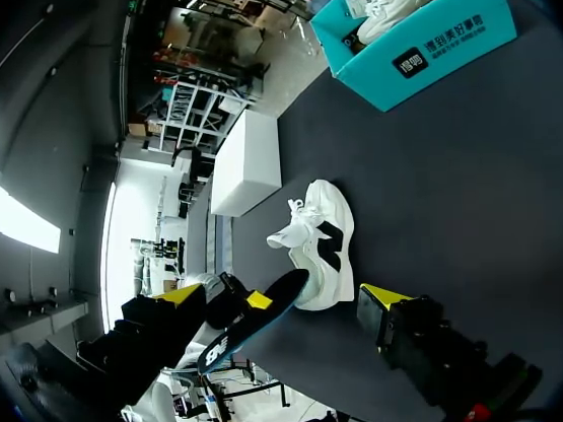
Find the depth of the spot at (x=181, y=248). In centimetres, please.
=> 349.6 centimetres
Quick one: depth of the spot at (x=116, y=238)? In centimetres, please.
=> 352.5 centimetres
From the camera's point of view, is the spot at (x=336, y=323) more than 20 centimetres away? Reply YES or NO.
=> YES
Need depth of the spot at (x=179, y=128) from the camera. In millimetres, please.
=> 4024 millimetres
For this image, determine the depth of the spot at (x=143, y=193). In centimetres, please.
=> 400.0 centimetres
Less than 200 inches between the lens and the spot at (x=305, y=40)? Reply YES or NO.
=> YES
